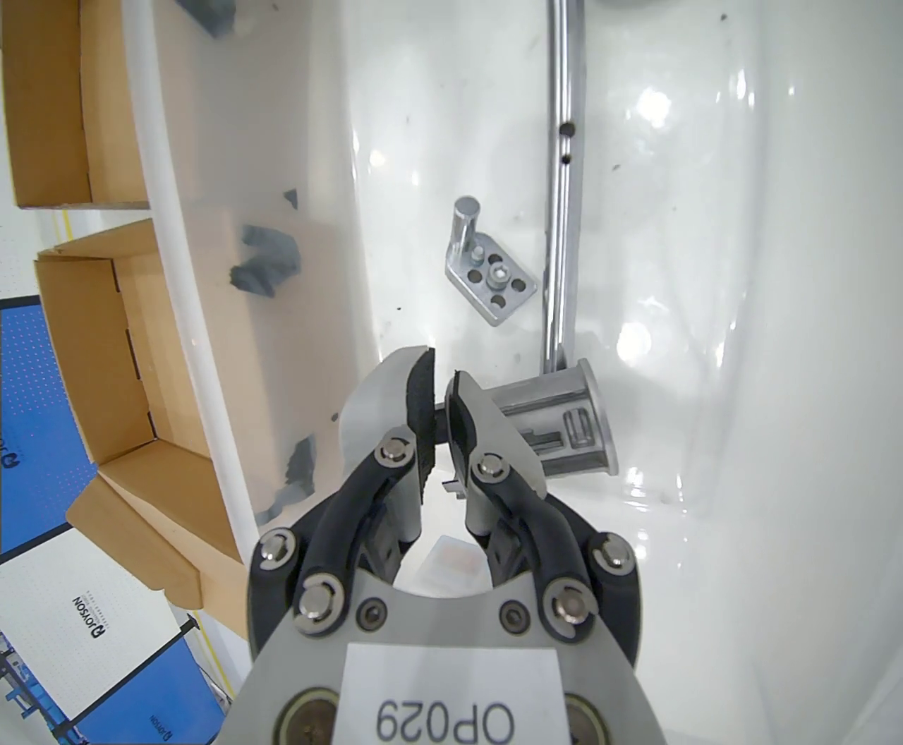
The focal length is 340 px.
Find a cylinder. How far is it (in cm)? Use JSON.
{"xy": [557, 422], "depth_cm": 12.4}
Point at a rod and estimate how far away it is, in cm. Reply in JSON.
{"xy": [560, 178], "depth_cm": 13.4}
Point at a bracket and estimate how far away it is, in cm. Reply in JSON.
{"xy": [487, 278], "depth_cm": 15.1}
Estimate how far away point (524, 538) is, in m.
0.073
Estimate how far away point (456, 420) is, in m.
0.113
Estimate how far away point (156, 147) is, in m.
0.110
